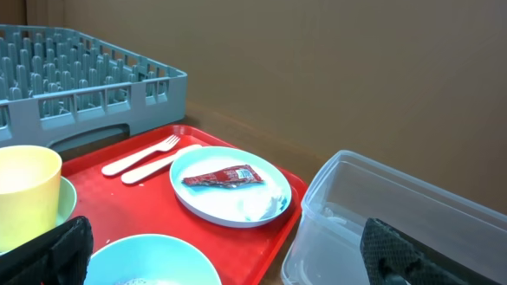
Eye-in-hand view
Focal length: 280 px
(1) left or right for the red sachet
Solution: Right.
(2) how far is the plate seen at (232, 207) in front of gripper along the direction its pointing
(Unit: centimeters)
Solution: 23.5cm.
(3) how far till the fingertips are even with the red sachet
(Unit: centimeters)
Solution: 29.8cm.
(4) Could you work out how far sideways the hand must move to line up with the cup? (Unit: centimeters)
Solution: 21.4cm to the left.
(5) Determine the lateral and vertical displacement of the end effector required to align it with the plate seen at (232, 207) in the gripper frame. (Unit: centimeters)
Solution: 0.6cm to the right and 18.9cm down.
